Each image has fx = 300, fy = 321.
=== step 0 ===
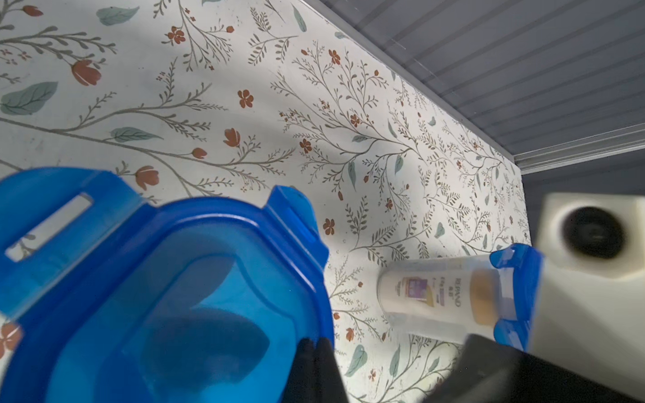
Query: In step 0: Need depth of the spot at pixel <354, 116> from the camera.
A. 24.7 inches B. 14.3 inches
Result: B.
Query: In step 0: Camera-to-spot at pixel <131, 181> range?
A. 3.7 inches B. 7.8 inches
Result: B.
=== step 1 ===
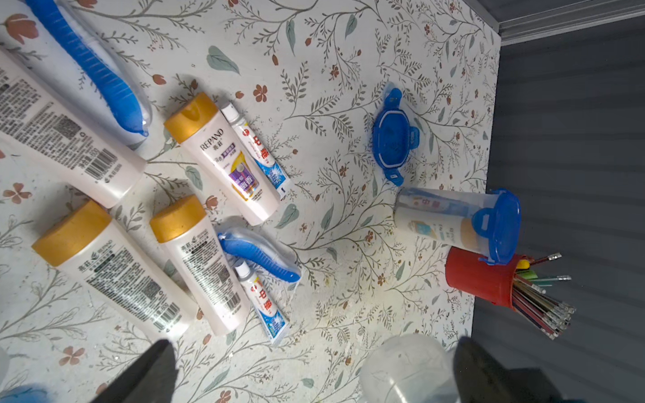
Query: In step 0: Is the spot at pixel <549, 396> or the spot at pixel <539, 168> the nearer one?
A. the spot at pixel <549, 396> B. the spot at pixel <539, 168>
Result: A.
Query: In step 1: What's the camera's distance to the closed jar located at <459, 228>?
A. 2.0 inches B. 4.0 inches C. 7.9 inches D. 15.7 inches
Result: D.
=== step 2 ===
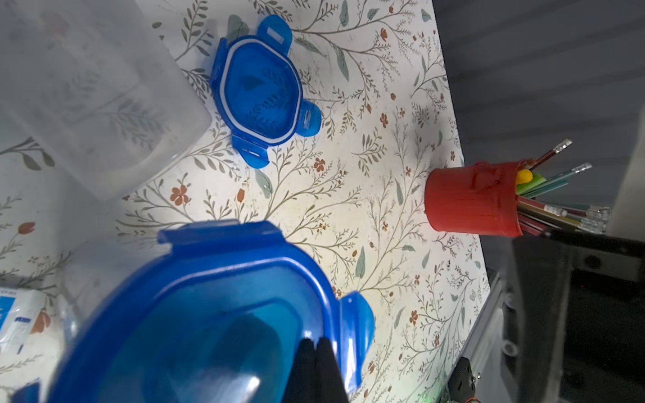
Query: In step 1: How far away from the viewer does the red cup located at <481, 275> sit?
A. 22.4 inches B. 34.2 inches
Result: A.
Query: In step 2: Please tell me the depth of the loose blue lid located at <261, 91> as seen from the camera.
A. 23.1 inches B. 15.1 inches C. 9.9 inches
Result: C.
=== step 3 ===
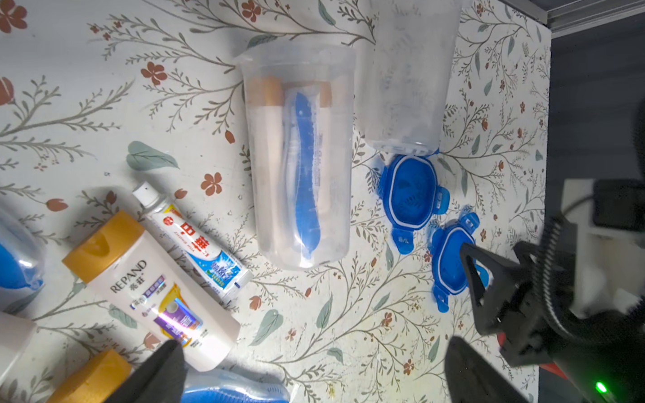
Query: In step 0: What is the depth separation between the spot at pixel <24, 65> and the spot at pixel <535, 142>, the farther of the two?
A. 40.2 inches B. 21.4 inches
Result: B.
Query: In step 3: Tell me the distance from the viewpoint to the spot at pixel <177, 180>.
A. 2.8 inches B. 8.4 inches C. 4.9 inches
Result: B.
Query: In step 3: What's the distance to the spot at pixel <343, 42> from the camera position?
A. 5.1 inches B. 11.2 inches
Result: B.
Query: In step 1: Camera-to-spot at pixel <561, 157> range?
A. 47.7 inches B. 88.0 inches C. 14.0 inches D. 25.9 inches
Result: D.
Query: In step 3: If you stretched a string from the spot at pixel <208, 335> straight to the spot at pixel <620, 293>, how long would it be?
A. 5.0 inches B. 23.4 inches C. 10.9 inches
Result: C.
